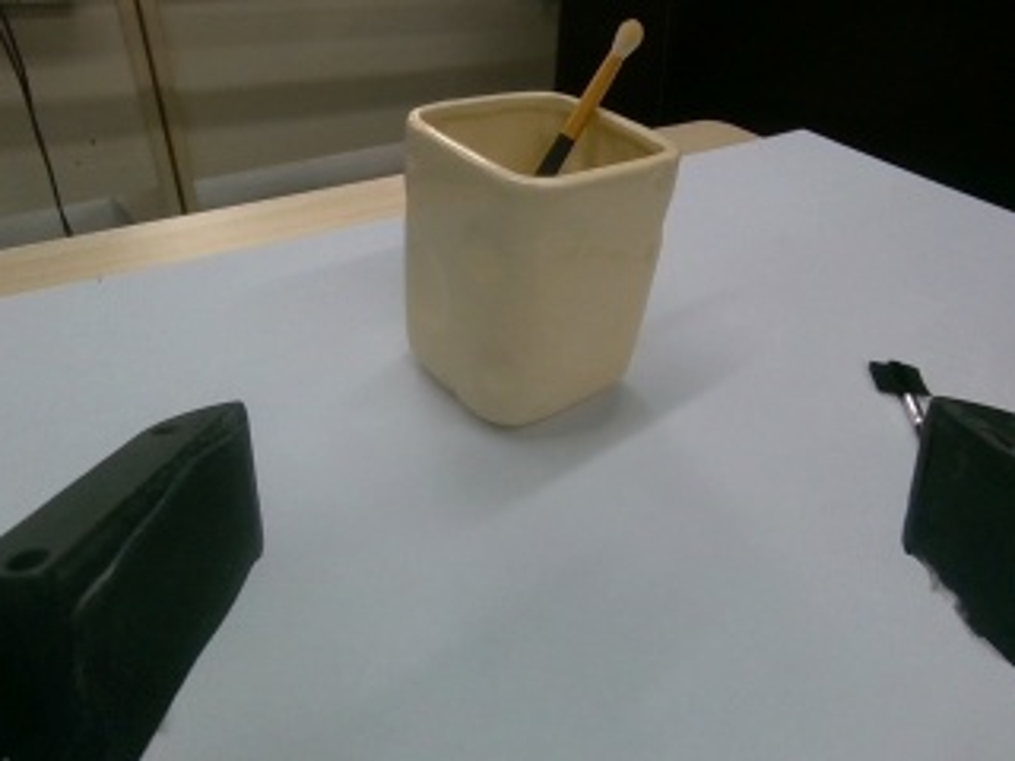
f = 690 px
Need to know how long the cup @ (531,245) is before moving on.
0.135 m
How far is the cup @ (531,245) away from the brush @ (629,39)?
0.103 m
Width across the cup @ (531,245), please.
0.096 m
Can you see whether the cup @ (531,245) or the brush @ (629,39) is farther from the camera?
The brush
